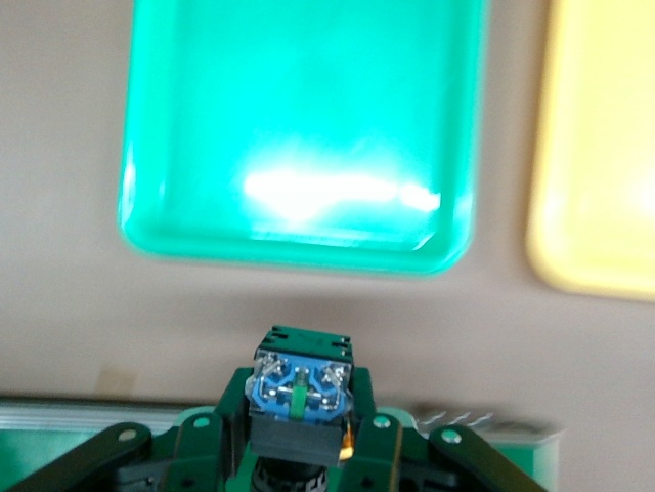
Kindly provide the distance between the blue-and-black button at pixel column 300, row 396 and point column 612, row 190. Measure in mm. 301 mm.
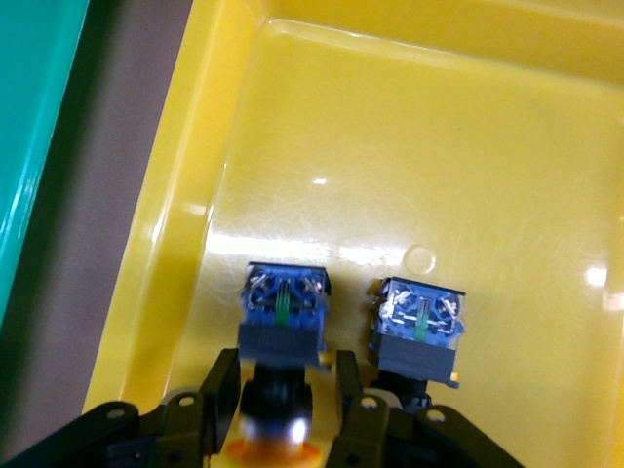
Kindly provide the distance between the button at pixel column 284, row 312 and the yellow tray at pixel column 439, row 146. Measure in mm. 120 mm.
